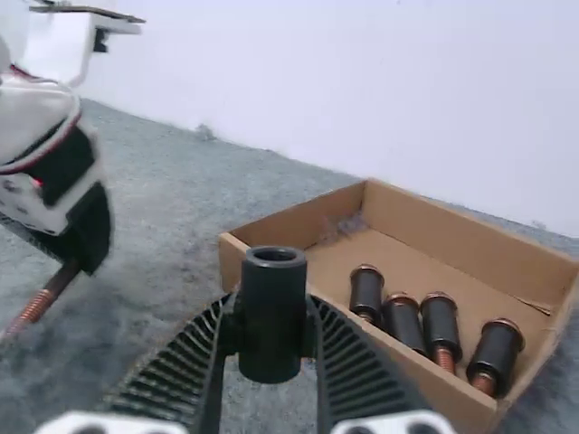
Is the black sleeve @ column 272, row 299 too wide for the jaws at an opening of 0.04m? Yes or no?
No
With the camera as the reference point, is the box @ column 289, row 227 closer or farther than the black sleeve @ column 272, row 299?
Farther
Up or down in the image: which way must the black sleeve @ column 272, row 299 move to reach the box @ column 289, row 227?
Up
